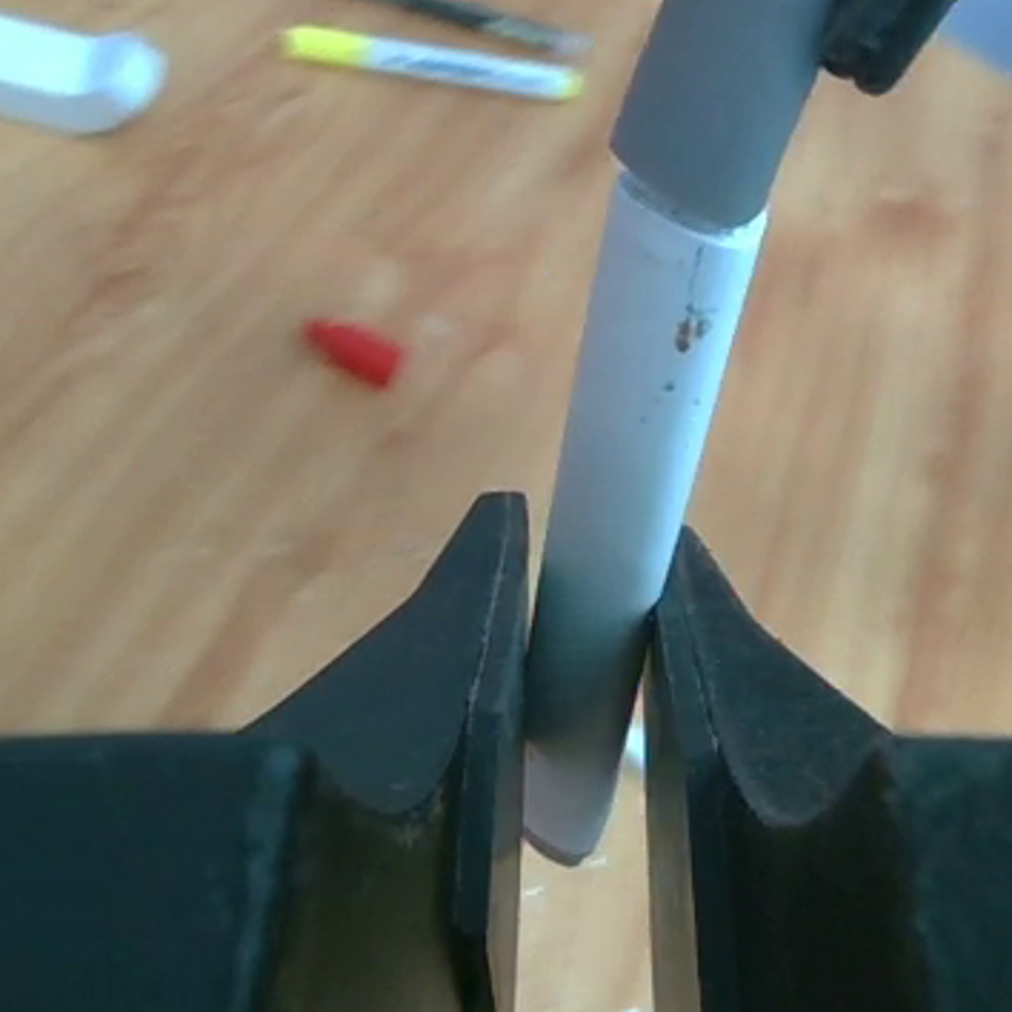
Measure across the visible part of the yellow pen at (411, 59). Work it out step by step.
Actual size ≈ 12.4 cm
Opposite edges: (283, 38), (579, 88)
Size in pixels = sqrt((579 - 283)^2 + (88 - 38)^2) = 300 px
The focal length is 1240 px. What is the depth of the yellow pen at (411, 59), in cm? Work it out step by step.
Depth = focal length * actual size / size in pixels = 1240 * 12.4 / 300 = 51.3 cm
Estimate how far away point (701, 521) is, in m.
0.43
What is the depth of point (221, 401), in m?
0.39
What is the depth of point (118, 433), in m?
0.37
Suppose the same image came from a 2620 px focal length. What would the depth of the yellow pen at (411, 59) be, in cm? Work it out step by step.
Depth = focal length * actual size / size in pixels = 2620 * 12.4 / 300 = 108.3 cm
